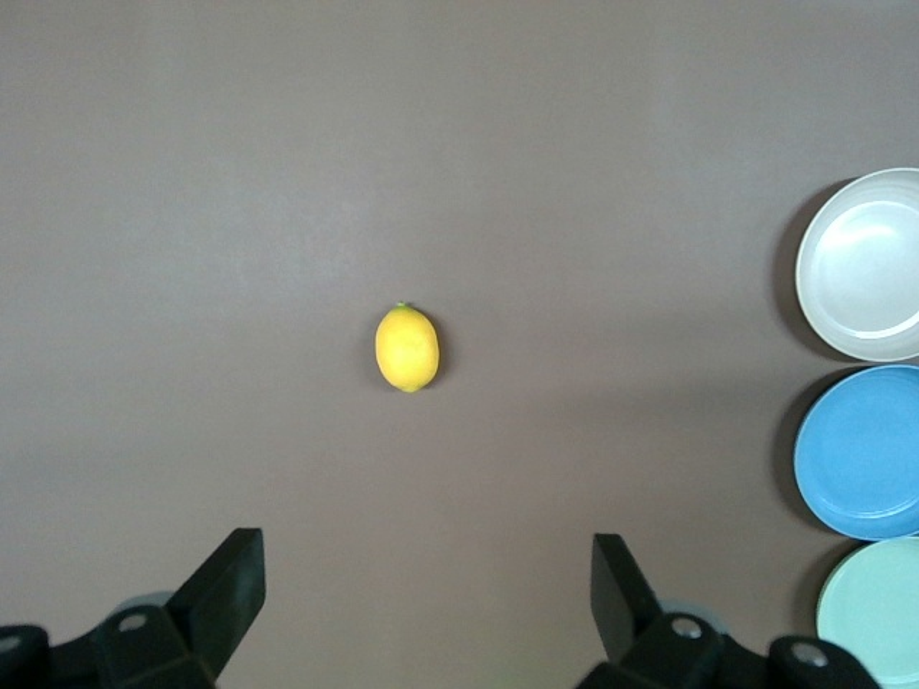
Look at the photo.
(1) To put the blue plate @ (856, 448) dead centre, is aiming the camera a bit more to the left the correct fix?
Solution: no
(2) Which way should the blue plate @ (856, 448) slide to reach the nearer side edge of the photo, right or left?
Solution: right
